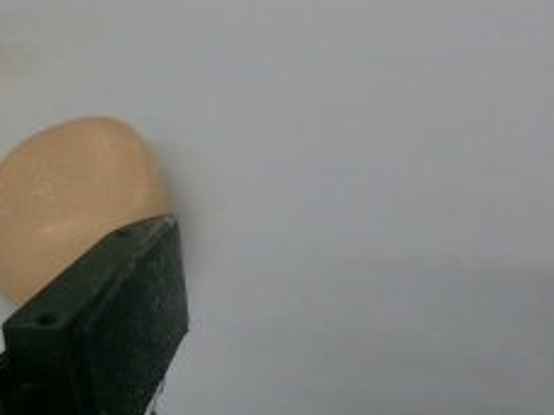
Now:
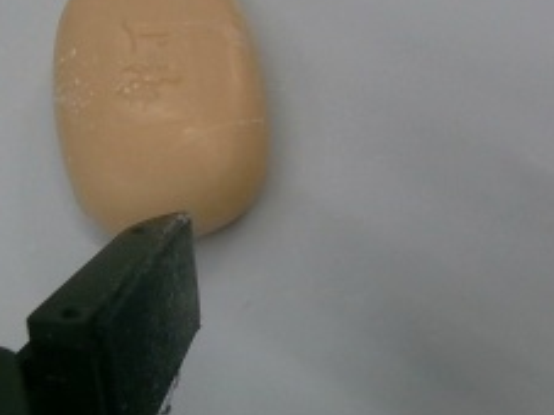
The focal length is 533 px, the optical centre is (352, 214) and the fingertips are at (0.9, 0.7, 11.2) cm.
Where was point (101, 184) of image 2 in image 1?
[16, 264]
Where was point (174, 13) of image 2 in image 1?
[83, 140]
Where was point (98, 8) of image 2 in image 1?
[23, 153]
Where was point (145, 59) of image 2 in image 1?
[57, 171]
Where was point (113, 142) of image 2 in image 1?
[28, 230]
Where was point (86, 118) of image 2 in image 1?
[7, 220]
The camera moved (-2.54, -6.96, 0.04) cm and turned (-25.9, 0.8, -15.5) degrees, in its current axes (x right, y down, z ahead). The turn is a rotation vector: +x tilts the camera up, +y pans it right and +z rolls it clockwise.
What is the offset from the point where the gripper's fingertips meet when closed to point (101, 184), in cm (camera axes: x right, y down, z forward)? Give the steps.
In image 1: (16, 264)
Lens distortion: small
Corrected for the turn = (16, 264) rotated by (25.9, -0.8, 15.5) degrees = (3, -92)
Parallax in y = -92 - 184 = -276 px
Pixels from centre = -92 - 214 = -306 px
Depth = (focal length * move down - pixels from centre * move ahead) / parallax = (533 * (-6.96) - (-306) * 0.04) / (-276) = (-3709.68 - (-12.24)) / (-276) = -3697.44 / (-276) = 13.4 cm
Right of the camera = (x - centre x) * depth / focal length = (101 - 352) * 13.4 / 533 = -6.3 cm
Down from the camera = (y - centre y) * depth / focal length = (184 - 214) * 13.4 / 533 = -0.8 cm
From the fingertips = (right, down, depth) - fingertips = (-6.3, -0.8, 13.4) - (0.9, 0.7, 11.2) = (-7.2, -1.5, 2.2) cm
Between the fingers? no
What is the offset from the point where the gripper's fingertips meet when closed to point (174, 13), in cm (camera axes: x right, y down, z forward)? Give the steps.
In image 1: (83, 140)
Lens distortion: small
Corrected for the turn = (83, 140) rotated by (25.9, -0.8, 15.5) degrees = (84, -238)
Parallax in y = -238 - 13 = -251 px
Pixels from centre = -238 - 214 = -452 px
Depth = (focal length * move down - pixels from centre * move ahead) / parallax = (533 * (-6.96) - (-452) * 0.04) / (-251) = (-3709.68 - (-18.08)) / (-251) = -3691.6 / (-251) = 14.7 cm
Right of the camera = (x - centre x) * depth / focal length = (174 - 352) * 14.7 / 533 = -4.9 cm
Down from the camera = (y - centre y) * depth / focal length = (13 - 214) * 14.7 / 533 = -5.5 cm
From the fingertips = (right, down, depth) - fingertips = (-4.9, -5.5, 14.7) - (0.9, 0.7, 11.2) = (-5.8, -6.2, 3.5) cm
Between the fingers? no
